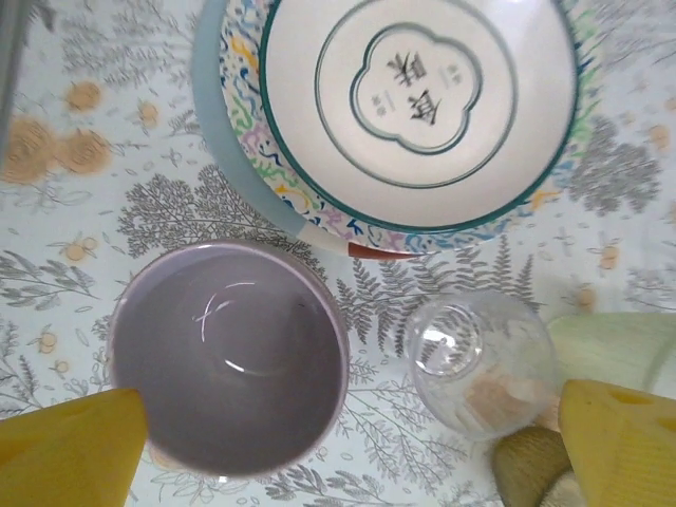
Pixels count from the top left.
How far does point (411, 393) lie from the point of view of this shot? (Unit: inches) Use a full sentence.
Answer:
The estimated depth of point (411, 393) from the camera is 11.1 inches.
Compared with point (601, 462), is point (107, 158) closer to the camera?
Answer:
no
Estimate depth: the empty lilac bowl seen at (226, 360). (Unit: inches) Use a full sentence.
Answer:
In camera coordinates, the empty lilac bowl seen at (226, 360) has a depth of 9.8 inches.
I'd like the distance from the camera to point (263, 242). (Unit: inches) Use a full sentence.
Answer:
Point (263, 242) appears at a camera distance of 11.1 inches.
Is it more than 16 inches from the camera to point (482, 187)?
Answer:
no
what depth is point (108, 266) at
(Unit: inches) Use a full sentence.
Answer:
Measured from the camera, point (108, 266) is 10.8 inches away.
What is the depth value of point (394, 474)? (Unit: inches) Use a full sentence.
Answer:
Point (394, 474) sits 11.0 inches from the camera.
